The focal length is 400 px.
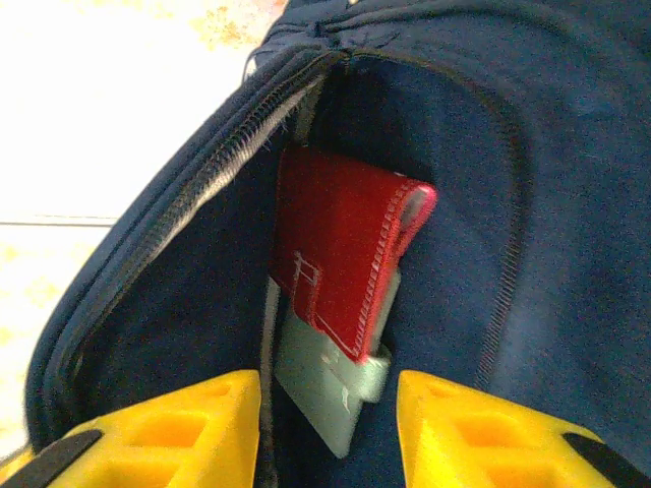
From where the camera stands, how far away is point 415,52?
0.150 meters

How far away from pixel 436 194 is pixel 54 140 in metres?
0.577

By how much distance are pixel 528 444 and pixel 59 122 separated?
0.611 m

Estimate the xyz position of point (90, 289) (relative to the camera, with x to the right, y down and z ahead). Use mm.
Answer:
(-59, 12, 97)

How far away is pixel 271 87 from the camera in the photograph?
0.119 meters

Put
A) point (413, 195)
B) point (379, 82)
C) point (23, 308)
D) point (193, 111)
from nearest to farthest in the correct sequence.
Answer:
point (413, 195)
point (379, 82)
point (193, 111)
point (23, 308)

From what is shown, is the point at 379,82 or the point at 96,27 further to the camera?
the point at 96,27

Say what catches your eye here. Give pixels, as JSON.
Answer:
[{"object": "pale green case", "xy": [326, 391]}, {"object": "red case", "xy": [341, 249]}]

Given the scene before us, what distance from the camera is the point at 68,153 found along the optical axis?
56.6 cm

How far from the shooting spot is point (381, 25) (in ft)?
0.594

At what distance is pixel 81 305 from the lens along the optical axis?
0.097 m

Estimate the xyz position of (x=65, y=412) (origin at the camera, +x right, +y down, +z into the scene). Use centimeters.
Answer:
(-7.2, 4.7, 10.8)

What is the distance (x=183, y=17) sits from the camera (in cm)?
40.3

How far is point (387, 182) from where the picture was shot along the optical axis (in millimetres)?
154

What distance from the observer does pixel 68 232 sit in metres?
0.735

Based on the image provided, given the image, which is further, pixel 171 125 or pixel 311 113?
pixel 171 125

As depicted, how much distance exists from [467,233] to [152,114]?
501 millimetres
